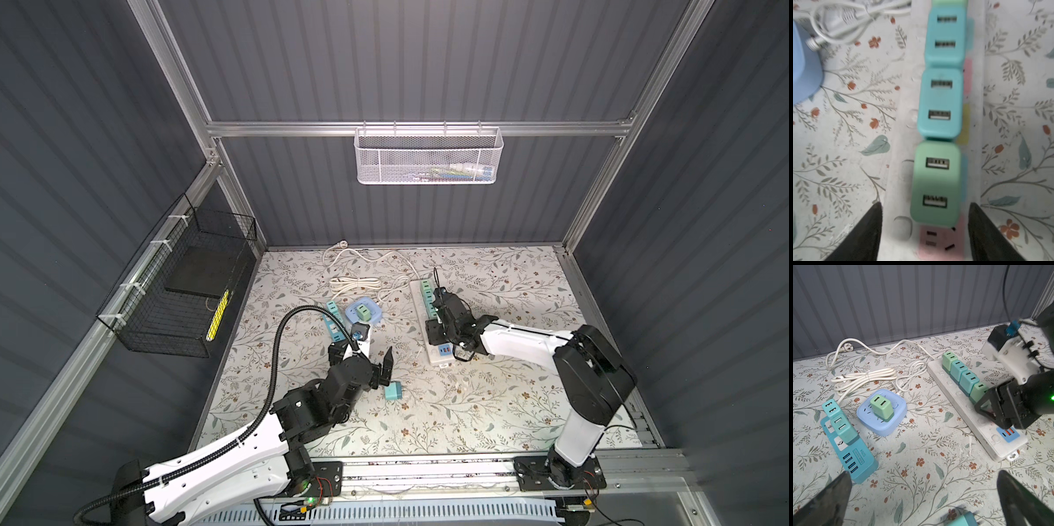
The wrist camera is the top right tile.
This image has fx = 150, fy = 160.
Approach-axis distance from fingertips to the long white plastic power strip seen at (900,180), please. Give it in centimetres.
Something like 3.0 cm.

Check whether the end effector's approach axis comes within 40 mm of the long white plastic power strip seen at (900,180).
Yes

